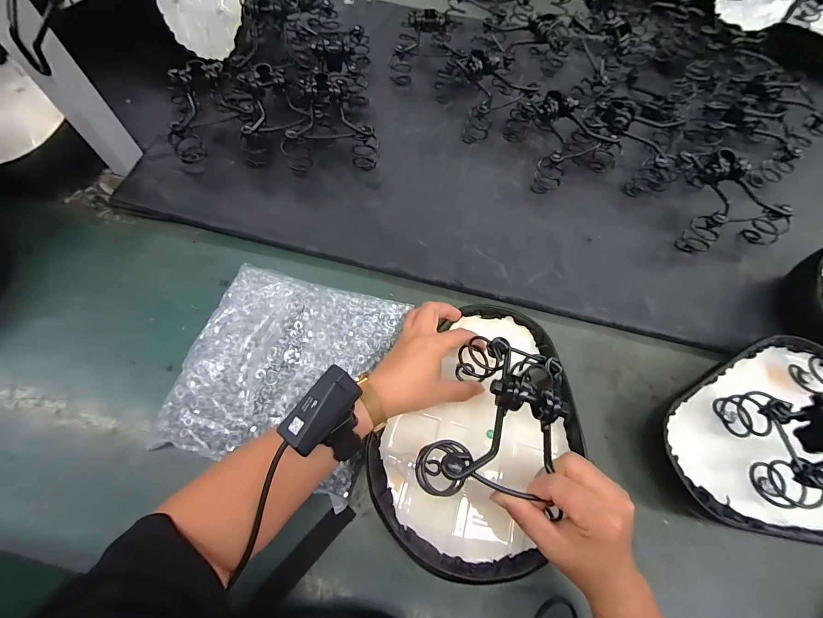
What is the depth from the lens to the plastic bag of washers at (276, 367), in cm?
46.7
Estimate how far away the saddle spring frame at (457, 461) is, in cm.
34.8
